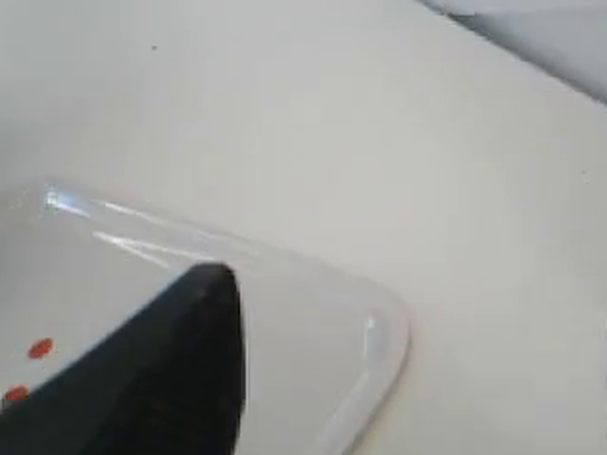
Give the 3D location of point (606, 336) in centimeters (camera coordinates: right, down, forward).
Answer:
(9.8, 3.6, 30.5)

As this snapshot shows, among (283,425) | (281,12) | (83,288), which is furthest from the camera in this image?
(281,12)

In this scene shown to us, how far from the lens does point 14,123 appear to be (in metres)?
0.551

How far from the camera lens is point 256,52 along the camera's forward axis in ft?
1.691

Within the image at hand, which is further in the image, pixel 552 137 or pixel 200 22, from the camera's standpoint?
pixel 200 22

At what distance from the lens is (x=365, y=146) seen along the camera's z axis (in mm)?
422

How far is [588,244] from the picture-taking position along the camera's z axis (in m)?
0.335

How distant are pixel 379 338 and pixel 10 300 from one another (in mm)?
178

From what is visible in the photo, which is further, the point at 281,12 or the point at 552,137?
the point at 281,12

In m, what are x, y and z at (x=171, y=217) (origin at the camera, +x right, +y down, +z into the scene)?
(-0.058, -0.005, 0.435)

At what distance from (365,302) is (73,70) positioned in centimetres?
29.6

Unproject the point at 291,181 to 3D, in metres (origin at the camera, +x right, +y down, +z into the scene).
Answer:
(-0.006, -0.020, 0.424)

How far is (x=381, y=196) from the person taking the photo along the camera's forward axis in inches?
15.53

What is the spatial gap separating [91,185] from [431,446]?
0.244 m

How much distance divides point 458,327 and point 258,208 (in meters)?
0.122

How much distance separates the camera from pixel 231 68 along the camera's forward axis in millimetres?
513

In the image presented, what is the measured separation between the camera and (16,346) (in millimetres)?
411

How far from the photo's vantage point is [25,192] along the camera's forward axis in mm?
490

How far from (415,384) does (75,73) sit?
0.335m

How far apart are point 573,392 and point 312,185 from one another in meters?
0.160

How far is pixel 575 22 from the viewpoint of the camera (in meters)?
0.366

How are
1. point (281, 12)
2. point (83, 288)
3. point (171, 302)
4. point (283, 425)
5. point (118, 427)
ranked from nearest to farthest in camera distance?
1. point (118, 427)
2. point (171, 302)
3. point (283, 425)
4. point (83, 288)
5. point (281, 12)

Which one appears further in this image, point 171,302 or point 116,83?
point 116,83
